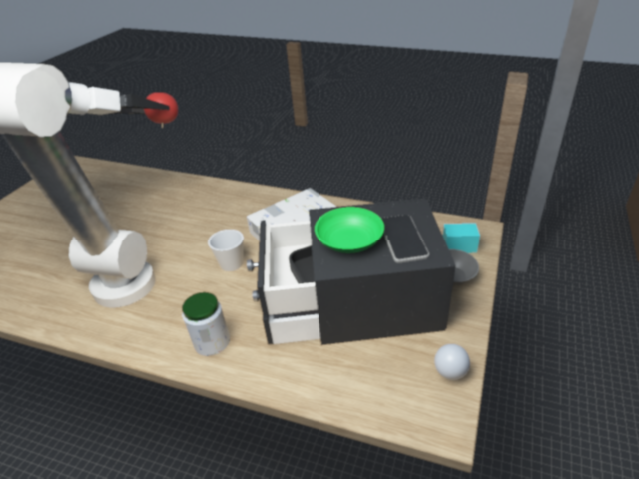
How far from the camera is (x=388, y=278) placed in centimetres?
89.3

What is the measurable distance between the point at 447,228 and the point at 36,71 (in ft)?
2.924

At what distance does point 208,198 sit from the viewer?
4.822 feet

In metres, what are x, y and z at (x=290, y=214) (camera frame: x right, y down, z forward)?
(-0.077, -0.067, 1.279)

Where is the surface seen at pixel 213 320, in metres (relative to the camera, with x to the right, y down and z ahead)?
(-0.204, 0.157, 0.945)

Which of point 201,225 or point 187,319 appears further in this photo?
point 201,225

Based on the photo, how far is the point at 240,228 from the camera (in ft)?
4.396

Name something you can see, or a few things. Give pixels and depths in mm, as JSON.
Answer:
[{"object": "phone", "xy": [403, 239], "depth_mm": 948}, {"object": "cup", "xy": [231, 255], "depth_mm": 1162}, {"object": "bowl", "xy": [349, 230], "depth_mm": 991}, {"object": "jar", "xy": [206, 323], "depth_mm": 939}]

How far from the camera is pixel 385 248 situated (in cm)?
94.1

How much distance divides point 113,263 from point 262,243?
0.330 metres

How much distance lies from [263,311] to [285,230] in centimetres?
21.2

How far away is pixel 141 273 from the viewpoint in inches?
45.89

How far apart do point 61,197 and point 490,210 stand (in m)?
1.928

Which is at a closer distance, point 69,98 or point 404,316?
point 404,316

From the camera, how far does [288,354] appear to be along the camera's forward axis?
0.987m

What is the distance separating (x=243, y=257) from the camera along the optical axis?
1212 millimetres

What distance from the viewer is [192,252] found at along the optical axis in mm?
1269

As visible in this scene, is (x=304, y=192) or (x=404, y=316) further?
(x=304, y=192)
